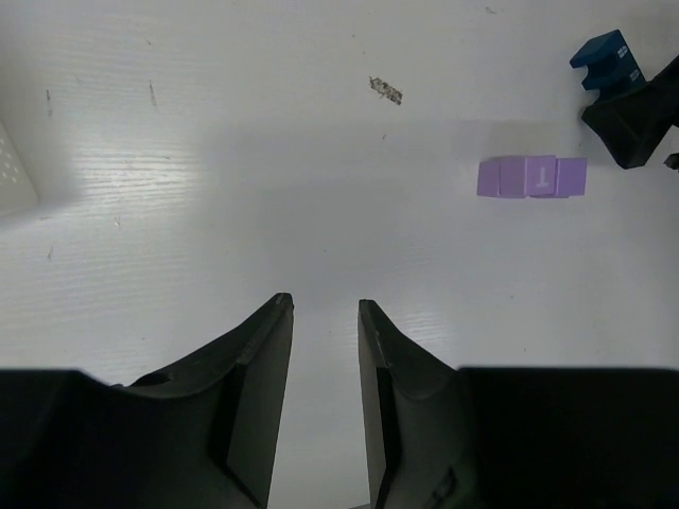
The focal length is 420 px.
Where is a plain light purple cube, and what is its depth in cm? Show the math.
Pixel: (524, 175)
Edges: (528, 157), (528, 194)
Apparent size = 194 - 157 = 37 px
Actual size ~ 2.8 cm
Distance from the camera = focal length * actual size / apparent size = 420 * 2.8 / 37 = 31.8 cm
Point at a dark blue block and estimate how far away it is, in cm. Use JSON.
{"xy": [613, 74], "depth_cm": 35.9}
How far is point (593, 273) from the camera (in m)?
0.43
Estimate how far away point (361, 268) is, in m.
0.36
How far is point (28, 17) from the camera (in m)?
0.26
